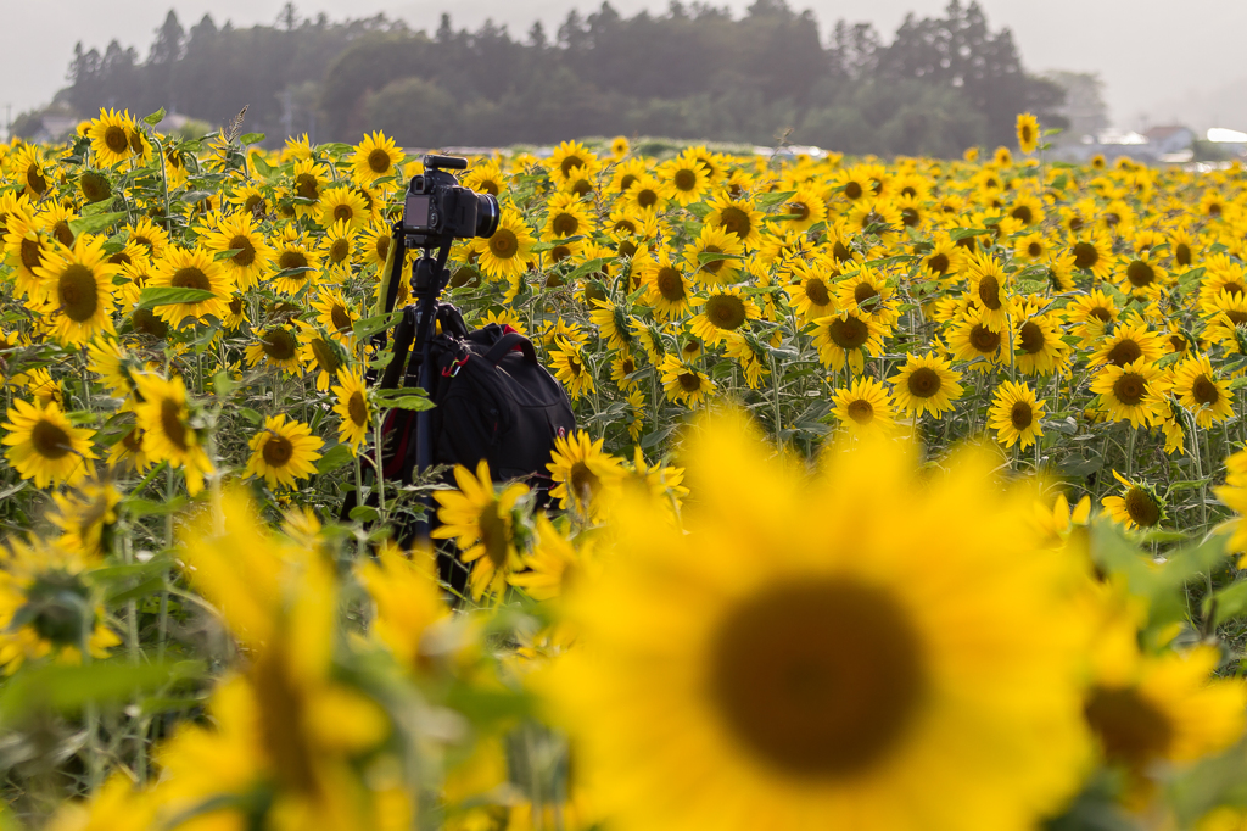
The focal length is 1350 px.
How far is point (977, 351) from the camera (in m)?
2.736
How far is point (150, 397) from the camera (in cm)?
131.4
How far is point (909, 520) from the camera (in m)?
0.892
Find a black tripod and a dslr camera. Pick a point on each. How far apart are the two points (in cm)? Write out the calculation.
Black tripod: pixel (417, 344), depth ≈ 216.9 cm
Dslr camera: pixel (446, 206), depth ≈ 206.0 cm
Offset across the image ≈ 21.3 cm
Depth offset = 216.9 - 206.0 = 10.9 cm
Distance = sqrt(offset across the image^2 + depth offset^2) = sqrt(21.3^2 + 10.9^2) = 23.9 cm
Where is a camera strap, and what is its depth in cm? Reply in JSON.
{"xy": [391, 277], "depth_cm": 212.1}
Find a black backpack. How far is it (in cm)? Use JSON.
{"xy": [481, 406], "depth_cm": 214.3}
